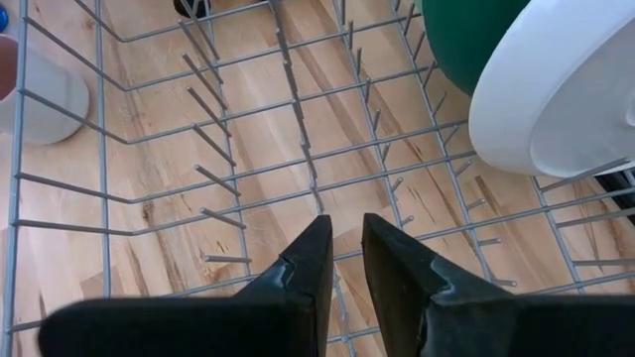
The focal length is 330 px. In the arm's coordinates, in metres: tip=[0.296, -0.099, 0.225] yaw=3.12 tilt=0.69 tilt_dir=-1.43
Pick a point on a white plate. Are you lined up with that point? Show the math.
White plate: at (552, 109)
Going straight down, the gripper lands at: (358, 270)
Error right in the image ≈ 0.106 m
Error up in the image ≈ 0.071 m
Image right, in the arm's axes = (cos(yaw), sin(yaw)) = (cos(3.12), sin(3.12)) = (-1.000, 0.022)
Image up, in the arm's axes = (-sin(yaw), cos(yaw)) = (-0.022, -1.000)
Move = error right × image right + error up × image up = 0.106 × (-1.000, 0.022) + 0.071 × (-0.022, -1.000) = (-0.108, -0.069) m
Target = tip + move = (0.296, -0.099) + (-0.108, -0.069) = (0.188, -0.168) m
Distance to move = √((-0.108)² + (-0.069)²) = 0.128 m
Lined up (within 0.02 m)? 0.128 ≥ 0.02, so no
